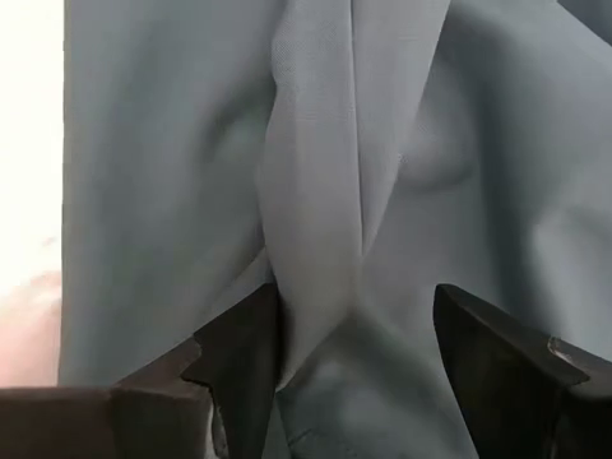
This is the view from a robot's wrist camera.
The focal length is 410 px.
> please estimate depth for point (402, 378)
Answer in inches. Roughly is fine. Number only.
5
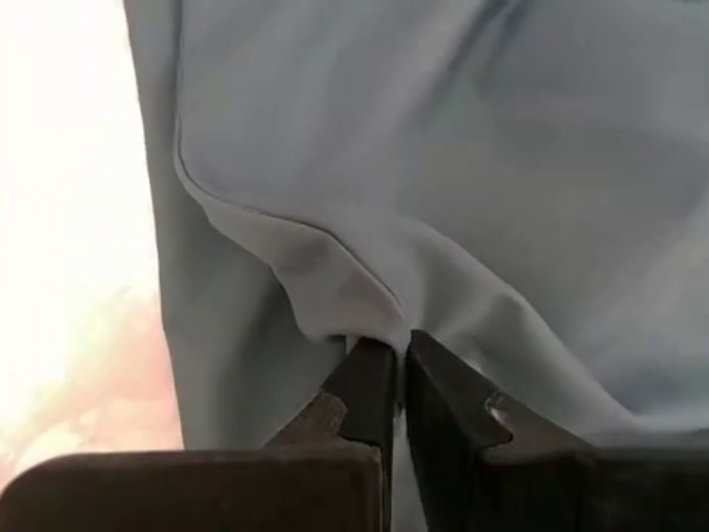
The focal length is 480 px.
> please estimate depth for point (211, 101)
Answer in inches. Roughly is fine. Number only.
5
